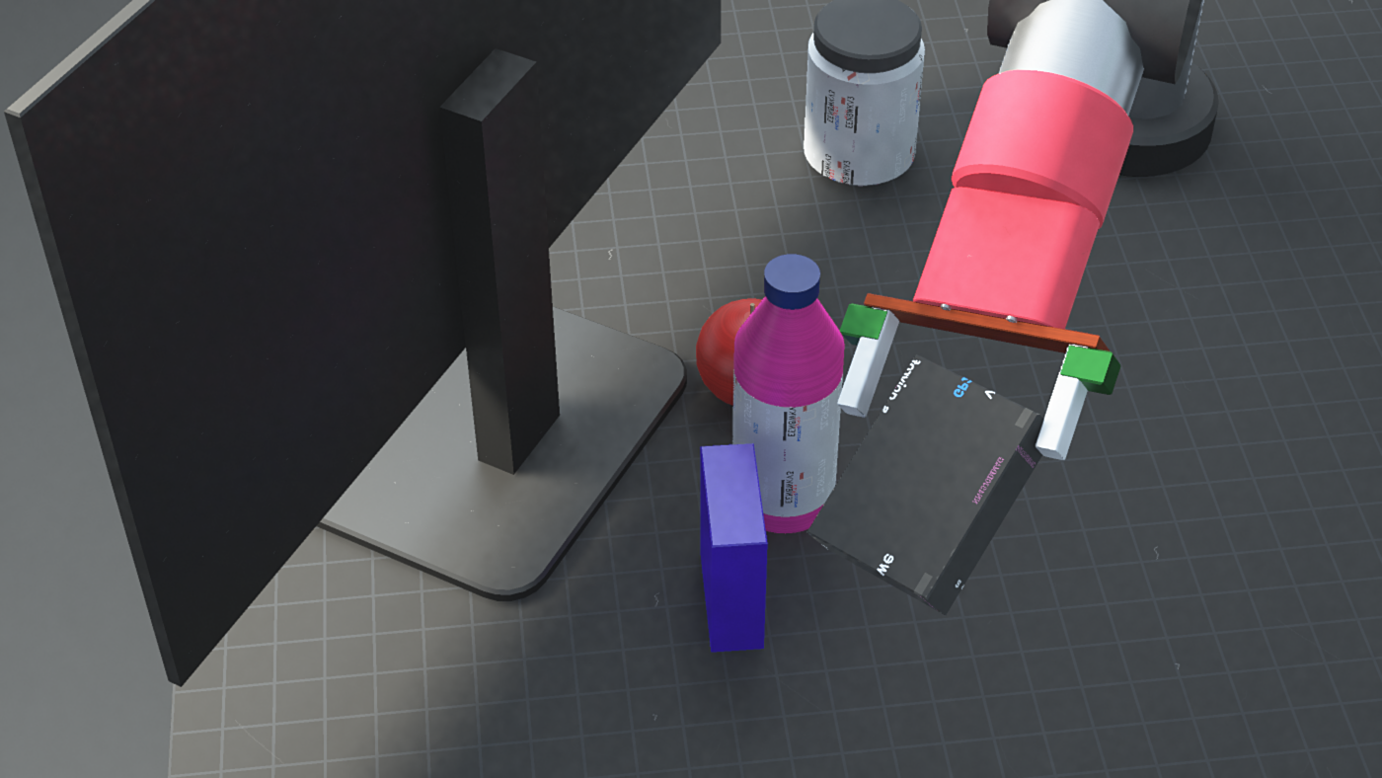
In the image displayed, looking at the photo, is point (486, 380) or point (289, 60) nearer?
point (289, 60)

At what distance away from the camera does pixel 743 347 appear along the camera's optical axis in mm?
1224

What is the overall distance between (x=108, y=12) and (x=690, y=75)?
176.3cm

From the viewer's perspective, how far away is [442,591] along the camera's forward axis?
127.6 centimetres

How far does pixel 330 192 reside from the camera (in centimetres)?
107.0

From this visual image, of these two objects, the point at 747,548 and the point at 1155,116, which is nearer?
the point at 747,548

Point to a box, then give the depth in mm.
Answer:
[930, 483], 1007 mm

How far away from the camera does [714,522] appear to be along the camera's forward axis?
1.189 meters

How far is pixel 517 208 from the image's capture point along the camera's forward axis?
47.38 inches

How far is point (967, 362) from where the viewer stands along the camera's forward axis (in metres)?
1.402

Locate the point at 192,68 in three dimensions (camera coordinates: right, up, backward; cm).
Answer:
(-20.9, 13.4, -93.3)

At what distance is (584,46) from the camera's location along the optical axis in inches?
50.17

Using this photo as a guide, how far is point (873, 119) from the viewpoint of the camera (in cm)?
147.0

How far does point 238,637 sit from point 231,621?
0.131 metres

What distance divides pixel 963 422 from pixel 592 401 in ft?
1.312

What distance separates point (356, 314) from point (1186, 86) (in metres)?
0.658

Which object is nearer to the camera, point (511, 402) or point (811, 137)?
point (511, 402)

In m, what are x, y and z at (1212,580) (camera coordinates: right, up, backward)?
(0.300, -0.110, -1.280)

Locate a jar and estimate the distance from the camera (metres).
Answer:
(864, 91), 1.453 metres
